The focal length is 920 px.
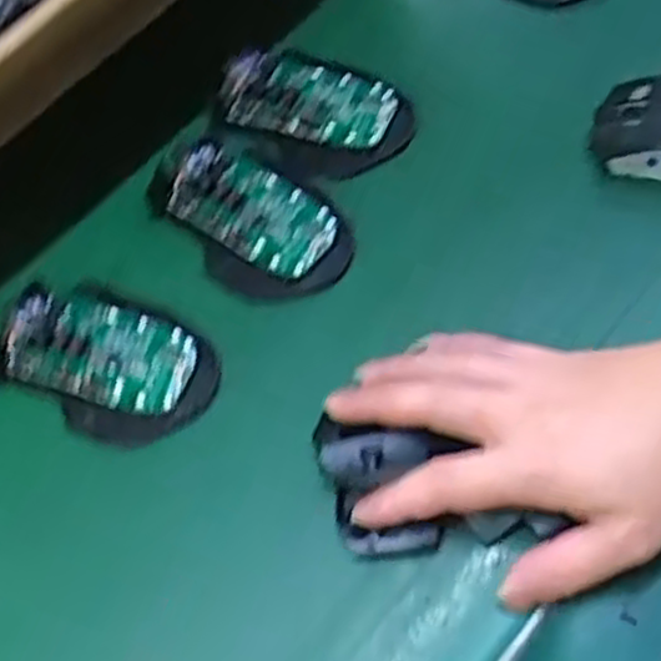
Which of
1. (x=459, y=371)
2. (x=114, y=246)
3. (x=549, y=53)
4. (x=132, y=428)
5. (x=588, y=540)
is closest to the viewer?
(x=588, y=540)

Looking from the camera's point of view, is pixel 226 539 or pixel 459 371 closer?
pixel 459 371

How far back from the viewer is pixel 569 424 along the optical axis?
0.371 metres

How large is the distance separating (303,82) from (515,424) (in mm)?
257

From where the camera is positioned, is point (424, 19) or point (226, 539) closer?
point (226, 539)

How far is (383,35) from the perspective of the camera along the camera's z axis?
23.68 inches

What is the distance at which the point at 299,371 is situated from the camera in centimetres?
48.2

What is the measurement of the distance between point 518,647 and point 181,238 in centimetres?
26.9

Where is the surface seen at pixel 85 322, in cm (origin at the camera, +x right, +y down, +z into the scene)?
(-12.2, -0.3, 47.9)

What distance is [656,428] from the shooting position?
0.359 m

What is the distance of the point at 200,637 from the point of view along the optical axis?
43.3 cm

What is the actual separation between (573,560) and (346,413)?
120mm

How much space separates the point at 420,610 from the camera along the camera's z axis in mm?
401

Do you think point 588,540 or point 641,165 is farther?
point 641,165

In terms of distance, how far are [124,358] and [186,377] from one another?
3.4 cm

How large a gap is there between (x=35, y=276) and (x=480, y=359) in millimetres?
237

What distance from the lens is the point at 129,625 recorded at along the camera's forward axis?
1.421 ft

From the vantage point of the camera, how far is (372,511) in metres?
0.398

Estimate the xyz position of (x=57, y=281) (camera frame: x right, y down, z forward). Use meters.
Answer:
(-0.139, -0.024, 0.492)

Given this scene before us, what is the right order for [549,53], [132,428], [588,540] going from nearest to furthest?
[588,540] → [132,428] → [549,53]

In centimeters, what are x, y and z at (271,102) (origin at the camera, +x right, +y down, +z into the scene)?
(-3.2, -12.7, 53.4)

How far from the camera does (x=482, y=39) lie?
57.8 centimetres

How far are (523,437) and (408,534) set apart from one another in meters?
0.069
